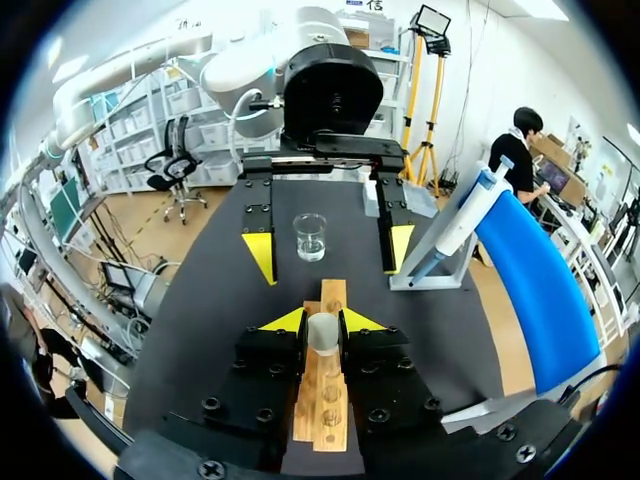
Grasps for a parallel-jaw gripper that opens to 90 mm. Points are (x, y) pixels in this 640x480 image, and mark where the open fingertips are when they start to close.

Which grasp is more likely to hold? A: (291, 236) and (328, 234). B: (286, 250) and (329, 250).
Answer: A

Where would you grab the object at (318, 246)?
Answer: [[290, 236], [330, 234]]

